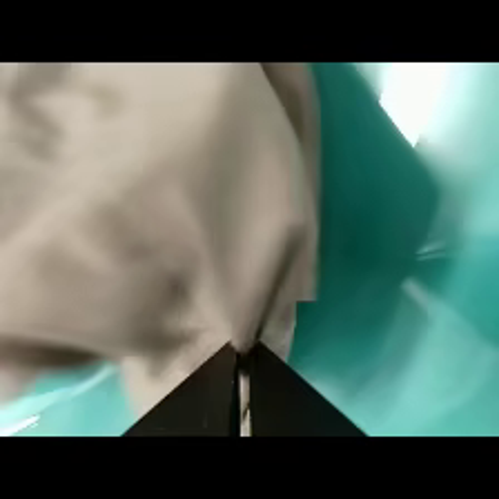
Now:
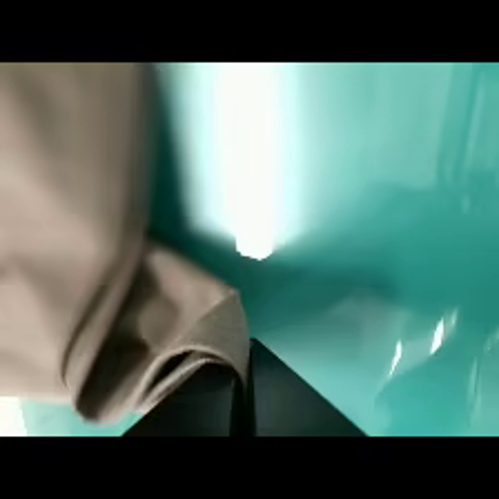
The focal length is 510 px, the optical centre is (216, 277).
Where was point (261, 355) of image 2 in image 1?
on the gripper
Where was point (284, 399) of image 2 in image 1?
on the gripper
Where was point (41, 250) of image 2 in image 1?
out of view
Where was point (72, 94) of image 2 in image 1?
out of view
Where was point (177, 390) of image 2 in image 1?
on the gripper
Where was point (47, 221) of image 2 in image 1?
out of view
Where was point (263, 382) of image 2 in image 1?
on the gripper
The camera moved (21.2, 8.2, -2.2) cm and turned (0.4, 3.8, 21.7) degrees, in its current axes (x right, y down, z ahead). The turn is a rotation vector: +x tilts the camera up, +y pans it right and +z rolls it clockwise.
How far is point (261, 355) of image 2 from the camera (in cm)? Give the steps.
In image 1: it moves with the camera, so can't triangulate
Depth ≈ 15.3 cm
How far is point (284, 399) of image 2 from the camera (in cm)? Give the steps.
In image 1: it moves with the camera, so can't triangulate
Depth ≈ 12.2 cm
